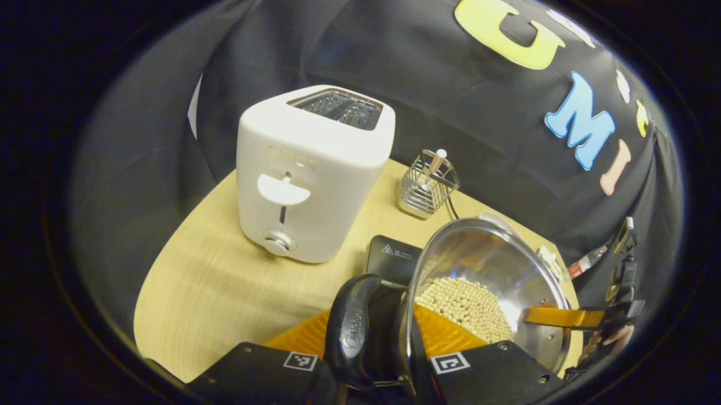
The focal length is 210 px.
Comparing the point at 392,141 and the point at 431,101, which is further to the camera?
the point at 431,101

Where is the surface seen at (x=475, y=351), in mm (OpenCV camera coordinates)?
(48, 74, 55)

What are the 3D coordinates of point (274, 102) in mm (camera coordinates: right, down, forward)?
(-80, -104, 156)

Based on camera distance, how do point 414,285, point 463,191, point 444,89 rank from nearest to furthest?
point 414,285, point 444,89, point 463,191

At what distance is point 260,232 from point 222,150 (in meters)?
0.555

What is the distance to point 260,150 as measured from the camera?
0.132 m

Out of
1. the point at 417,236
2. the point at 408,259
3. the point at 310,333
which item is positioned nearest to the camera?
the point at 310,333

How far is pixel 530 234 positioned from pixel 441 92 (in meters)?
0.682

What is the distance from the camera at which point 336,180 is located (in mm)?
144

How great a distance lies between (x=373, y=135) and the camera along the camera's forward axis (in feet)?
0.543

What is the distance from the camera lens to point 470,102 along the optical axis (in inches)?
16.61

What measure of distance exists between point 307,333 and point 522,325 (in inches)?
11.58

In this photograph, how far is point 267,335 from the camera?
6.01 inches

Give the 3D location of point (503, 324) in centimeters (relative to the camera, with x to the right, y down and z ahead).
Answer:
(18.5, 18.2, 17.3)

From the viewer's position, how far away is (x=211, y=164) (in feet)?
1.915

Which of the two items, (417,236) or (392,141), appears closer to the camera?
(392,141)

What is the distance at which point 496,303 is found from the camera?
0.200m

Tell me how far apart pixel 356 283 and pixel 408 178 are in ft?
1.078

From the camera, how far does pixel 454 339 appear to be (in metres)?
0.073

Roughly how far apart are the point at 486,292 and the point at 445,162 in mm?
315

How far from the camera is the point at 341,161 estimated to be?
13.4 cm

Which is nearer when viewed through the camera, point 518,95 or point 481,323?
point 481,323

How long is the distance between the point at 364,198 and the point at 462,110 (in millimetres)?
464
